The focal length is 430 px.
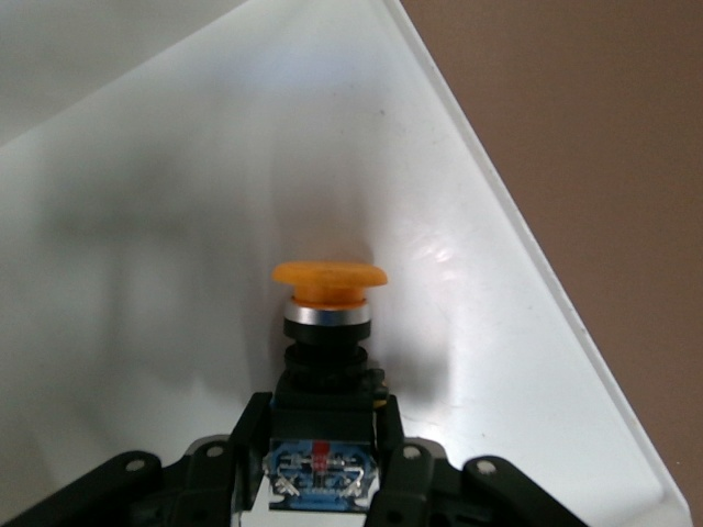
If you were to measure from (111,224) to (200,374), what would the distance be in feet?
0.228

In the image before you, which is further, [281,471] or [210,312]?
[210,312]

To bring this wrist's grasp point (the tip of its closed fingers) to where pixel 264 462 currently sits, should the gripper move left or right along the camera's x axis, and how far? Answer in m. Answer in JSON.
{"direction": "left", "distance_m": 0.020}

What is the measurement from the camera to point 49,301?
16.9cm

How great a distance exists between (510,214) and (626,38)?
0.273 feet

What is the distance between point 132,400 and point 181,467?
67 millimetres

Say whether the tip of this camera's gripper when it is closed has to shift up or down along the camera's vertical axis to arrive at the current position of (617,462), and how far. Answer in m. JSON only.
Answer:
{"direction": "down", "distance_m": 0.019}

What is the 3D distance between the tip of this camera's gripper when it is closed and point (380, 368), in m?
0.029

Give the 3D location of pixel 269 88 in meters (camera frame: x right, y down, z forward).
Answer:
(-0.033, -0.069, 0.165)

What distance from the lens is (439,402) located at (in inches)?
6.61

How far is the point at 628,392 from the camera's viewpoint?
0.172 meters

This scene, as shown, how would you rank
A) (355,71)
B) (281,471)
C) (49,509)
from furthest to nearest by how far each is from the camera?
(355,71), (281,471), (49,509)

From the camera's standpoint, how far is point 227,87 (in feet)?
0.542

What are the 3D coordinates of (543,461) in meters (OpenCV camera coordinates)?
(0.075, 0.079, 0.168)

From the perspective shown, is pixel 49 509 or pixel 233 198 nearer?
pixel 49 509

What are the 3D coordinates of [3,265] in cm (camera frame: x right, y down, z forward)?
(-14.1, 0.0, 16.9)

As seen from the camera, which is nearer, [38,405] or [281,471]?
[281,471]

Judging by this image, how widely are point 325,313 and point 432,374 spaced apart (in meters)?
0.058

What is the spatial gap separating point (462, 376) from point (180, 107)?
0.503 ft

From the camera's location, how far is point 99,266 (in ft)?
0.552

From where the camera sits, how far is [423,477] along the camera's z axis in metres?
0.106

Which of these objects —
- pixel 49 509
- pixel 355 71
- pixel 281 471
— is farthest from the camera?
pixel 355 71

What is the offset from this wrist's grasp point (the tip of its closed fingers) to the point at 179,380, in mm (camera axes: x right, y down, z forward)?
(-59, -14, 5)

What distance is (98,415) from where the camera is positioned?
0.170 meters

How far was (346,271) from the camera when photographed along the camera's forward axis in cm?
14.0

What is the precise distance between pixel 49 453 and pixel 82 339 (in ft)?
0.162

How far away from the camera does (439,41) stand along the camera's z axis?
0.164m
